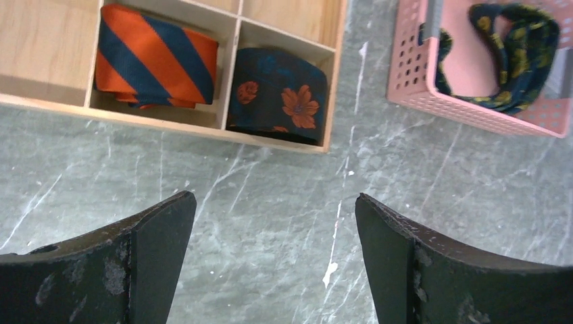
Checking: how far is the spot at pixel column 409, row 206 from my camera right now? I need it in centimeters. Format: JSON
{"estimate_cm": 42.7}
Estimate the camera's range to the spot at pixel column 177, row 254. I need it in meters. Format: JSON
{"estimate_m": 0.126}
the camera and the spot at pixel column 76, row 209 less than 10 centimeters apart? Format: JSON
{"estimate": false}
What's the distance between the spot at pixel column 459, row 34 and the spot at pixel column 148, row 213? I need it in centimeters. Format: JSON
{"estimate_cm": 51.9}
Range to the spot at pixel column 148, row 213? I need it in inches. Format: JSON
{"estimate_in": 4.3}
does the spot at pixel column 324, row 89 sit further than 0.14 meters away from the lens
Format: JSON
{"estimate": true}
